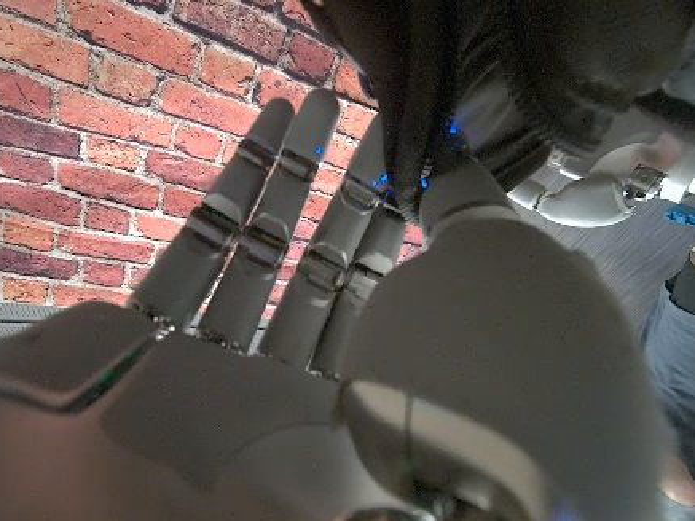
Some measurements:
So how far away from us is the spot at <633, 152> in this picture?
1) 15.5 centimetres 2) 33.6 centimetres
2) 33.6 centimetres
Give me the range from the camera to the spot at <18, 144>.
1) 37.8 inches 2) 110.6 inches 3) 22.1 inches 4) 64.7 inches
3) 22.1 inches
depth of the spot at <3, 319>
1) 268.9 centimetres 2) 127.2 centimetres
2) 127.2 centimetres
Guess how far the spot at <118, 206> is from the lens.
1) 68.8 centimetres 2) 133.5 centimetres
1) 68.8 centimetres
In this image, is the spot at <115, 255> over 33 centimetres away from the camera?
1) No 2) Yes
2) Yes
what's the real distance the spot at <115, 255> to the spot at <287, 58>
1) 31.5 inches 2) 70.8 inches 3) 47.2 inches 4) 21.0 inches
4) 21.0 inches
